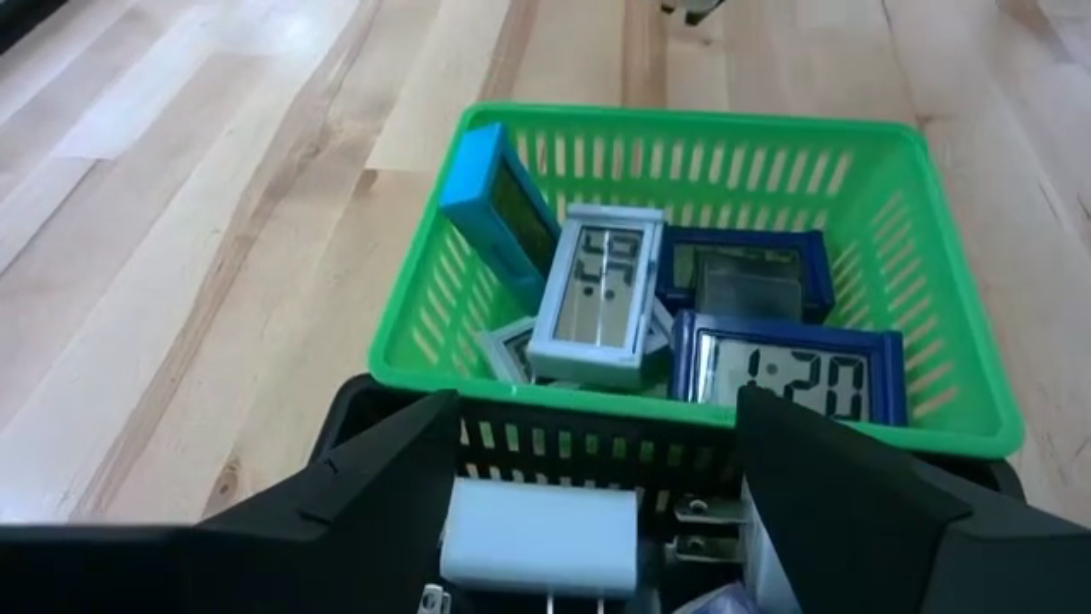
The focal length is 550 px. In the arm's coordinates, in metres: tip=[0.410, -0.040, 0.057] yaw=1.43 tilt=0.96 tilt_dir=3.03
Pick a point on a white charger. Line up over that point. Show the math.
White charger: pixel (537, 532)
Where the gripper would land: (596, 486)
Offset right in the picture ≈ -0.015 m
Offset up in the picture ≈ -0.015 m
Picture right, in the arm's axes = (cos(yaw), sin(yaw)) = (cos(1.43), sin(1.43)) = (0.140, 0.990)
Picture up, in the arm's axes = (-sin(yaw), cos(yaw)) = (-0.990, 0.140)
Move = offset right * picture right + offset up * picture up = -0.015 * (0.140, 0.990) + (-0.015) * (-0.990, 0.140) = (0.013, -0.017) m
Goal = tip + move = (0.410, -0.040) + (0.013, -0.017) = (0.423, -0.057) m
Distance to move = sqrt(0.013^2 + (-0.017)^2) = 0.021 m
Lined up before the move (within 0.02 m)? 0.021 >= 0.02, so no
